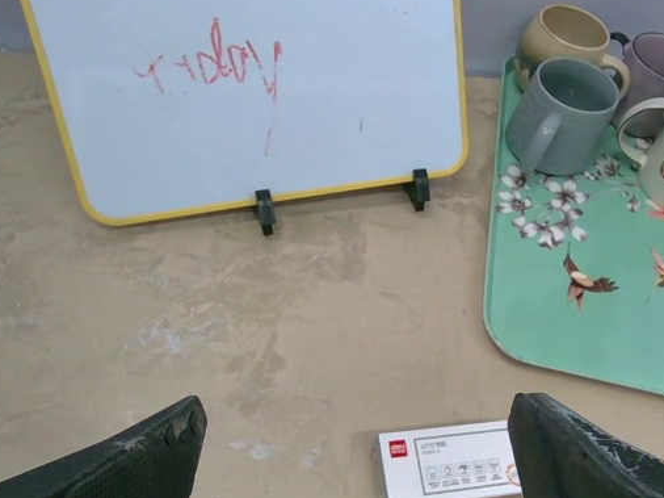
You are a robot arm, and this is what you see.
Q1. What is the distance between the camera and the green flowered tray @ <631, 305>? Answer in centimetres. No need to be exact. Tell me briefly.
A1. Somewhere near 56cm.

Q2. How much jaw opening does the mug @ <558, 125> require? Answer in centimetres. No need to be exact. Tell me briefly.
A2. 9cm

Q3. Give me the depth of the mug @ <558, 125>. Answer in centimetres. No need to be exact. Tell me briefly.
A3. The mug @ <558, 125> sits about 56cm away.

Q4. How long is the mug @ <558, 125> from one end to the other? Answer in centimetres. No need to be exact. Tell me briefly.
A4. Looks like 13cm.

